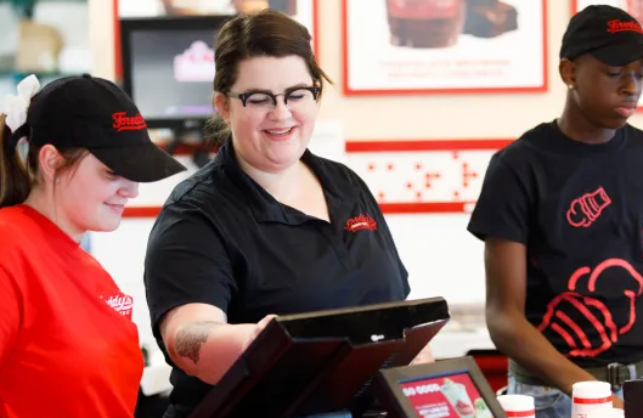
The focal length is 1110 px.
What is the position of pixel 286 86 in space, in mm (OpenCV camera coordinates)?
(-72, -251, 2281)

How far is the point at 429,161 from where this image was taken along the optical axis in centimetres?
474

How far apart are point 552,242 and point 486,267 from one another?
0.63 ft

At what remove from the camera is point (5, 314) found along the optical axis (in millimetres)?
1824

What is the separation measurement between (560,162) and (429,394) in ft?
4.95

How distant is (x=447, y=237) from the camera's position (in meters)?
4.74

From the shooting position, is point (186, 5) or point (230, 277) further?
point (186, 5)

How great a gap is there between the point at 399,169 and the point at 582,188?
1760 millimetres

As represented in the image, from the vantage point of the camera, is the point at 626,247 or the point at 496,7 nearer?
the point at 626,247

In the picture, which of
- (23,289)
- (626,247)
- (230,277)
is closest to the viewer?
(23,289)

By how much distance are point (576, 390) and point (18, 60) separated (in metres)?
3.27

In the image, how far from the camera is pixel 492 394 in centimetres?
178

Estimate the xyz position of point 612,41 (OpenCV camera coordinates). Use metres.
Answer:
(0.79, -0.45, 3.01)

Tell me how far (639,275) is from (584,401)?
2.92 ft

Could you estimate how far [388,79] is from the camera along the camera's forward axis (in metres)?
4.74

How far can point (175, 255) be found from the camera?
86.4 inches

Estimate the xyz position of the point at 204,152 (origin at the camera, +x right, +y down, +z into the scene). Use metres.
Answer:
(-0.49, -0.24, 4.70)

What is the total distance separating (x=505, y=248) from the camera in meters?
2.98

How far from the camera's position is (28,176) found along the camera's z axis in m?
2.04

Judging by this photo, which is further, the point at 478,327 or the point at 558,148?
the point at 478,327

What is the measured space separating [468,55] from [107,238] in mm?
1737

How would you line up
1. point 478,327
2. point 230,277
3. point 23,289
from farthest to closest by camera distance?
point 478,327, point 230,277, point 23,289

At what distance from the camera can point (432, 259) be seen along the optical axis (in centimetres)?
474
